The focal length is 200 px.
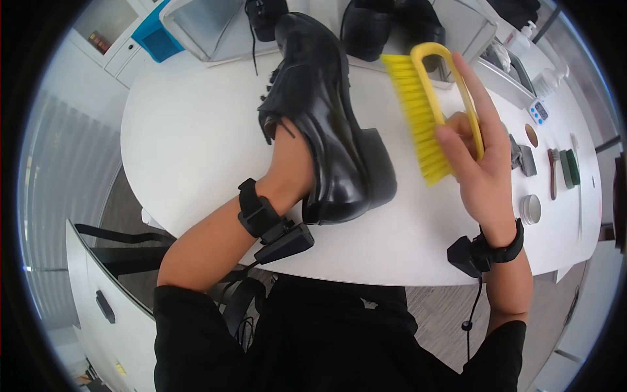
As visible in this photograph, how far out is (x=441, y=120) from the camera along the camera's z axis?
0.497 ft

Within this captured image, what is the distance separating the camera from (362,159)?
0.19 metres

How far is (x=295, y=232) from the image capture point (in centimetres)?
21.6

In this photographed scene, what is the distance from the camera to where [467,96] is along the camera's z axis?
0.405 feet

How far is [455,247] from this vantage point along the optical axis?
7.41 inches

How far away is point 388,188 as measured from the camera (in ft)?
0.66

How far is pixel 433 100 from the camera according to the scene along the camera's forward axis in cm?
14.7

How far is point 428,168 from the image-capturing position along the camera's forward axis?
175 mm
